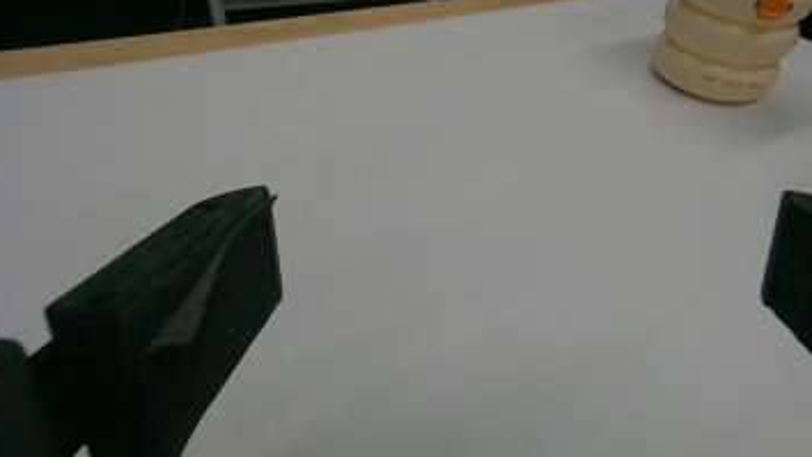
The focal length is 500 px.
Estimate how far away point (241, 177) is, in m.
0.273
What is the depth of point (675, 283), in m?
0.246
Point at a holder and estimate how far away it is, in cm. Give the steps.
Position in the image: (735, 24)
Edges: (669, 3), (795, 45)
Apparent size = √((795 − 669)² + (45 − 3)²) = 133 px
True size ≈ 9.9 cm
Depth = focal length × true size ÷ apparent size = 500 × 9.9 ÷ 133 = 37.2 cm
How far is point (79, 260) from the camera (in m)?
0.217
